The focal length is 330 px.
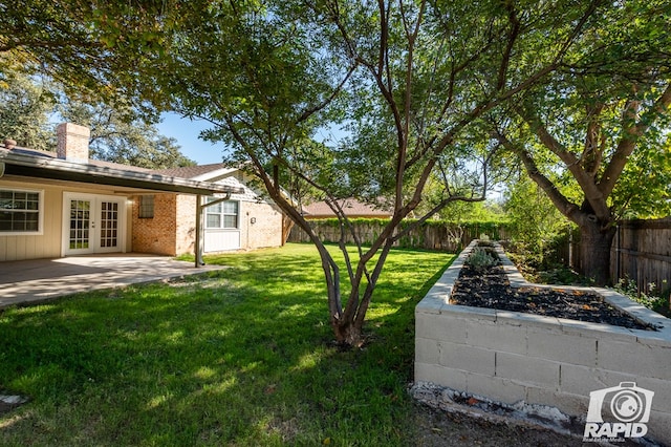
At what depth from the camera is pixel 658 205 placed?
5.86 meters

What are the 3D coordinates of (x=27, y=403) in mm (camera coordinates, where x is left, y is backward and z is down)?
(2464, -2627, 1440)

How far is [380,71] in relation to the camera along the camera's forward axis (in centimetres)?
320

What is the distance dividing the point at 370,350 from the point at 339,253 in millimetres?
10197

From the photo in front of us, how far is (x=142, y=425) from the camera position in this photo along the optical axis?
2361 millimetres

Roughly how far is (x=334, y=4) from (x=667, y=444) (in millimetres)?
4390

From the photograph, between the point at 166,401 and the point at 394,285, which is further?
the point at 394,285

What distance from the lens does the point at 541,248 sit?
931 cm

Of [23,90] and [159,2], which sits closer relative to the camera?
[159,2]

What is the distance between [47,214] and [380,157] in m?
11.1

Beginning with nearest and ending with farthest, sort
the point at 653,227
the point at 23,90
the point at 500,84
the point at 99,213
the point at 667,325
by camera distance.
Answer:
1. the point at 667,325
2. the point at 500,84
3. the point at 653,227
4. the point at 99,213
5. the point at 23,90

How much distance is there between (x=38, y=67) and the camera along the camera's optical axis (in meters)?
6.24

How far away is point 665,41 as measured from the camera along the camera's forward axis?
9.36 feet

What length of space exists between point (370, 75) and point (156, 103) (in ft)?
10.0

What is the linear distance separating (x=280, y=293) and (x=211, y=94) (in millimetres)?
3987

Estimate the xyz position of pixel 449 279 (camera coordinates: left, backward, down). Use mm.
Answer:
(-1537, -4434, 758)

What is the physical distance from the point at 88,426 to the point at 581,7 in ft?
17.1

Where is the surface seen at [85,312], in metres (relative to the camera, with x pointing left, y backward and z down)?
(3.72, -4.88, 1.32)

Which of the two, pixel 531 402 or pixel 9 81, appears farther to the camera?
pixel 9 81

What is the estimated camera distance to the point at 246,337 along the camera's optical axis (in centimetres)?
404

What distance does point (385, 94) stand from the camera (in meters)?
3.15

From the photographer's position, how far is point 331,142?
170 inches

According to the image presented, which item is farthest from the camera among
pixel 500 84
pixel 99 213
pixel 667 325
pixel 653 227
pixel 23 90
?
pixel 23 90
